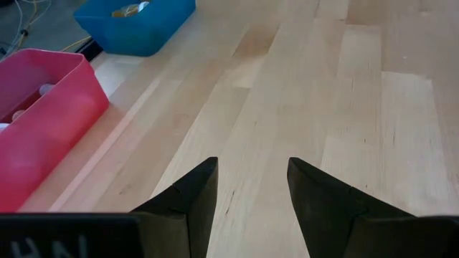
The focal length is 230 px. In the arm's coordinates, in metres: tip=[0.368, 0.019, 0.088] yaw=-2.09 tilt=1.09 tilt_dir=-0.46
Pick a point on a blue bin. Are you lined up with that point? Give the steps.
Blue bin: pixel (134, 35)
Where the gripper would land if lowered straight down: (259, 239)
Offset right in the picture: about -0.161 m
Offset up in the picture: about 0.277 m
Picture right, in the arm's axes = (cos(yaw), sin(yaw)) = (cos(-2.09), sin(-2.09)) = (-0.496, -0.868)
Picture up, in the arm's axes = (-sin(yaw), cos(yaw)) = (0.868, -0.496)
Move = offset right * picture right + offset up * picture up = -0.161 * (-0.496, -0.868) + 0.277 * (0.868, -0.496) = (0.320, 0.002) m
New position = tip + move = (0.368, 0.019) + (0.320, 0.002) = (0.688, 0.021) m
Length of the move = sqrt(0.320^2 + 0.002^2) = 0.320 m
Lined up (within 0.02 m)? 0.320 >= 0.02, so no
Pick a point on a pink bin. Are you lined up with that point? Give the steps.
Pink bin: pixel (39, 138)
Where the gripper would land if lowered straight down: (259, 239)
Offset right in the picture: about -0.214 m
Offset up in the picture: about 0.092 m
Picture right, in the arm's axes = (cos(yaw), sin(yaw)) = (cos(-2.09), sin(-2.09)) = (-0.496, -0.868)
Picture up, in the arm's axes = (-sin(yaw), cos(yaw)) = (0.868, -0.496)
Move = offset right * picture right + offset up * picture up = -0.214 * (-0.496, -0.868) + 0.092 * (0.868, -0.496) = (0.186, 0.140) m
New position = tip + move = (0.368, 0.019) + (0.186, 0.140) = (0.554, 0.159) m
Length of the move = sqrt(0.186^2 + 0.140^2) = 0.233 m
Lined up (within 0.02 m)? 0.233 >= 0.02, so no
